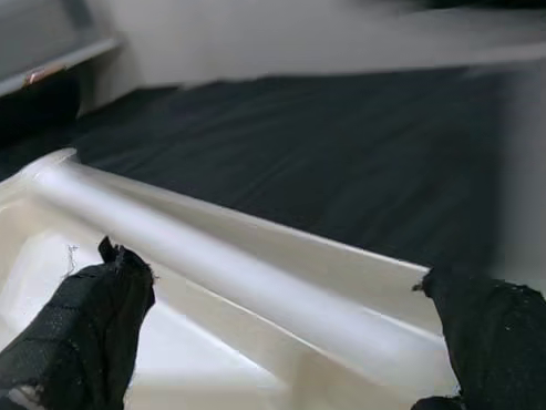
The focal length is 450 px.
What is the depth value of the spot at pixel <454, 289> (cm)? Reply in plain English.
The spot at pixel <454, 289> sits 9.0 centimeters from the camera.
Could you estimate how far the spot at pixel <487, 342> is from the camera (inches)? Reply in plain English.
The spot at pixel <487, 342> has a depth from the camera of 3.0 inches.
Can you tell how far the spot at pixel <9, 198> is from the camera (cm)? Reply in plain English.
From where the picture was taken, the spot at pixel <9, 198> is about 34.6 centimeters away.
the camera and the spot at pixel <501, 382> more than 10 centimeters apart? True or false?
false
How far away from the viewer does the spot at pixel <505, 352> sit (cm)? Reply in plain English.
The z-distance from the camera to the spot at pixel <505, 352> is 7.2 centimeters.
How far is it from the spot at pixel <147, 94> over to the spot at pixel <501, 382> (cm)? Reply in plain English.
Straight-line distance, the spot at pixel <147, 94> to the spot at pixel <501, 382>: 76.3 centimeters.
